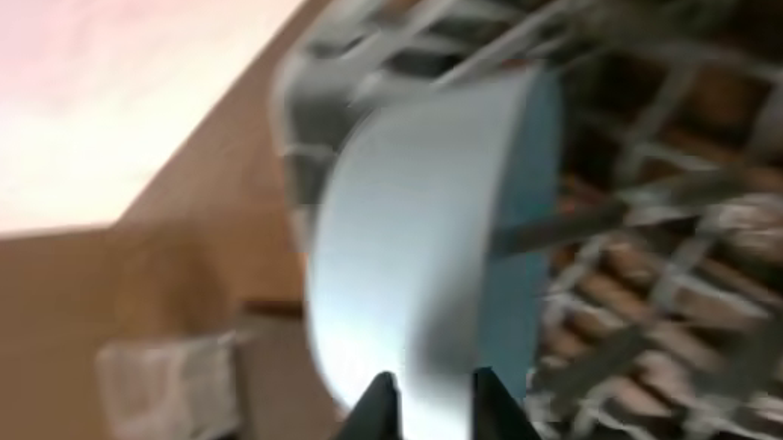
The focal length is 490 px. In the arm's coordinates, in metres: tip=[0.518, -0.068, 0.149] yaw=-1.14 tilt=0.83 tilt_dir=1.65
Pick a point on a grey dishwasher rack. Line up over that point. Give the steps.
Grey dishwasher rack: pixel (702, 265)
Where the gripper would land: (685, 279)
Error right in the image ≈ 0.005 m
Error up in the image ≈ 0.006 m
Image right, in the arm's axes = (cos(yaw), sin(yaw)) = (cos(-1.14), sin(-1.14)) = (0.418, -0.909)
Image up, in the arm's axes = (-sin(yaw), cos(yaw)) = (0.909, 0.418)
Move = error right × image right + error up × image up = 0.005 × (0.418, -0.909) + 0.006 × (0.909, 0.418) = (0.008, -0.002) m
Target = tip + move = (0.518, -0.068) + (0.008, -0.002) = (0.526, -0.070) m
Distance to move = √(0.008² + (-0.002)²) = 0.008 m
Lined up to begin with (within 0.02 m)? 0.008 < 0.02, so yes
